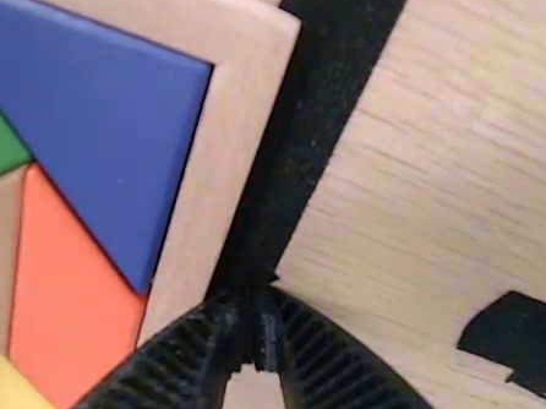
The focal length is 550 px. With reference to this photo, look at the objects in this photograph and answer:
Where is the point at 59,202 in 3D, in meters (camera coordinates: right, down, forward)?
(-0.039, 0.000, 0.102)

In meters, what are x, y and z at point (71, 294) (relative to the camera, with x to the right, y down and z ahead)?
(-0.041, 0.018, 0.113)

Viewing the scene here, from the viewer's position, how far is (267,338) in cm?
10.9

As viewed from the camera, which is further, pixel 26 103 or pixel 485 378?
pixel 485 378

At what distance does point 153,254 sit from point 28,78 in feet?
0.122

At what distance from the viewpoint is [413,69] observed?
94mm

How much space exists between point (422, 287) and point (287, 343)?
0.032 metres

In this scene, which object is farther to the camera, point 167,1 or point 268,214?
point 268,214

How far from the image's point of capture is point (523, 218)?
10.6cm

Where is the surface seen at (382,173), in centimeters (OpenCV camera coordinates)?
(2.0, -0.6, 10.3)

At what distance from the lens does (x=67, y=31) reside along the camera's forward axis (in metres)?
0.087

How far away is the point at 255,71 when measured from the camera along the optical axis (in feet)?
0.294

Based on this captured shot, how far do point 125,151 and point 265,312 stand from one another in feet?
0.137

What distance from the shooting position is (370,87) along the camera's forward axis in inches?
3.78

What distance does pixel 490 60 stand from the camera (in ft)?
0.303

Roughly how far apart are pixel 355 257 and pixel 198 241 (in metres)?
0.032

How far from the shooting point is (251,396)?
13.4 cm

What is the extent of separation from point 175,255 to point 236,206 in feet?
0.050

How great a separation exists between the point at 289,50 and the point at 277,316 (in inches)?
2.04

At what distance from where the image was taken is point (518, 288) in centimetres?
11.3

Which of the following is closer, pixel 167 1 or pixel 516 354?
pixel 167 1
